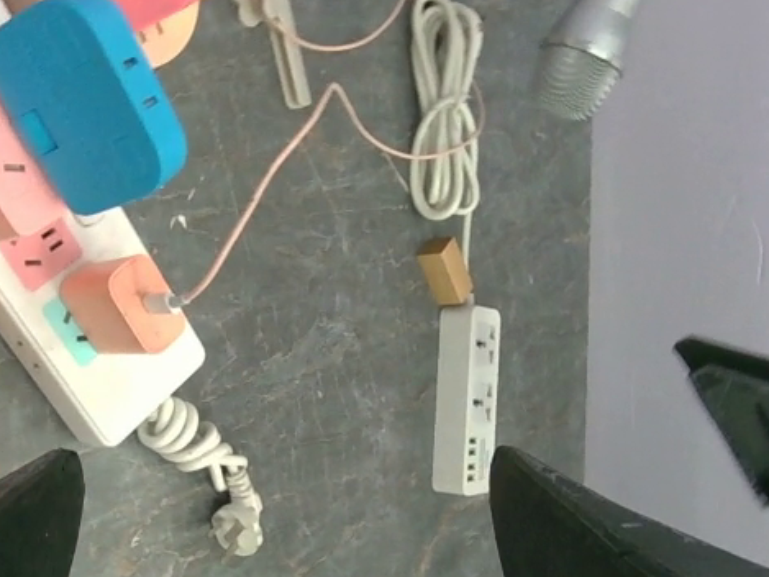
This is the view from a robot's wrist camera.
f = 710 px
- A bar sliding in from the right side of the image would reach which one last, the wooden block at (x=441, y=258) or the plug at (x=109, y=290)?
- The plug.
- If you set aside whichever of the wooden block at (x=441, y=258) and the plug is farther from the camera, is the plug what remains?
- Yes.
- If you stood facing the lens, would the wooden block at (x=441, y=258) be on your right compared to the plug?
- No.
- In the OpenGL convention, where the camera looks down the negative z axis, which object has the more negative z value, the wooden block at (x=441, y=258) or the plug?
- The wooden block.
